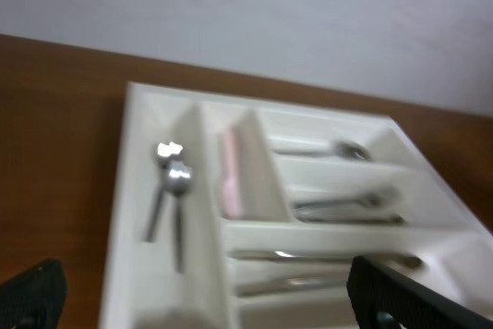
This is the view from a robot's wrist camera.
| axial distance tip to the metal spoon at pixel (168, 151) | 27.8 cm |
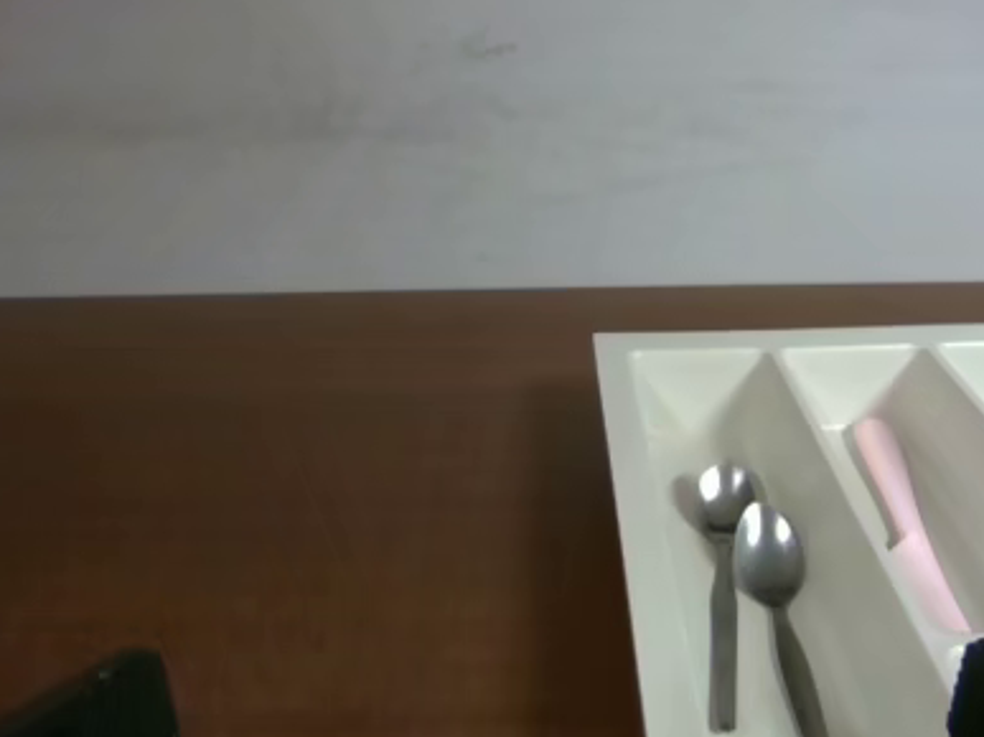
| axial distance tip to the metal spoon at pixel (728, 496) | 24.3 cm |
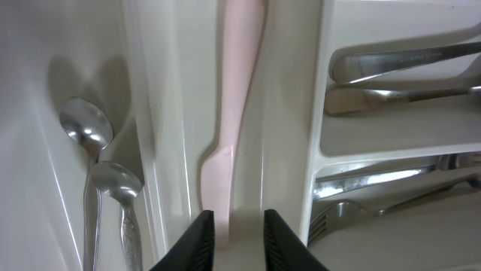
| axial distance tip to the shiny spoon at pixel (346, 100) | 8.9 cm |
